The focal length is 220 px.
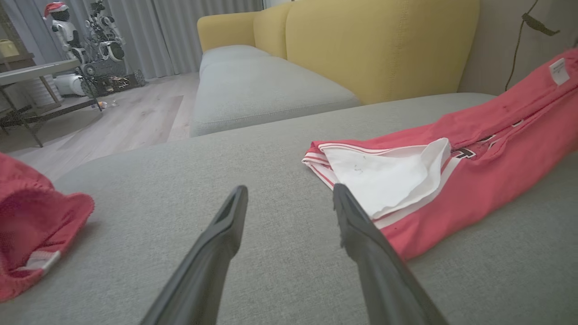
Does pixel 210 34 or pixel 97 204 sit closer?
pixel 97 204

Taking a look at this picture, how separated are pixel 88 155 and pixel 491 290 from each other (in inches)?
68.78

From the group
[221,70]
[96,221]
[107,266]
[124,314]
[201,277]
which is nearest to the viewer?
[201,277]

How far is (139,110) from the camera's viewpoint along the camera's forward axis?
6.248ft

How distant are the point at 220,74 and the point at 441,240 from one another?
41.49 inches

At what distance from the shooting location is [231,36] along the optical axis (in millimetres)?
2435

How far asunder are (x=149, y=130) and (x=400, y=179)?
168.7cm

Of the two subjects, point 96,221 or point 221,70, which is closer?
point 96,221

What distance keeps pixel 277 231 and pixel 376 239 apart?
0.534 ft

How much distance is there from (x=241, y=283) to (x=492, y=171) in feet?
0.977

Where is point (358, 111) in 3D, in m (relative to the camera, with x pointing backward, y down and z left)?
(-0.472, -0.130, -0.149)

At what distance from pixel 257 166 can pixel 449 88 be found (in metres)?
0.756

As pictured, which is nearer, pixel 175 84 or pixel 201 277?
pixel 201 277

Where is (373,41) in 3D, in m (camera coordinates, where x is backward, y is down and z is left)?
(-0.666, -0.401, -0.258)

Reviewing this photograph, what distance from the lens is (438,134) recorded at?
11.52 inches

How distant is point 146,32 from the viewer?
9.444 feet

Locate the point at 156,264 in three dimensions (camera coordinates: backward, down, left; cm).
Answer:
(-20.6, 8.8, 12.6)

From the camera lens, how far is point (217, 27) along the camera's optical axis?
2.377 meters

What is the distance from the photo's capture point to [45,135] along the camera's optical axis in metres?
1.598

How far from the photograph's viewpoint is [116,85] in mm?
2580

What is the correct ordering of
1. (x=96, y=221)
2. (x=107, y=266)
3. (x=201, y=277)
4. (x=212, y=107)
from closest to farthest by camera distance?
1. (x=201, y=277)
2. (x=107, y=266)
3. (x=96, y=221)
4. (x=212, y=107)

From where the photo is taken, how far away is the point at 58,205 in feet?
0.739

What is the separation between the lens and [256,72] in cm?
94.7
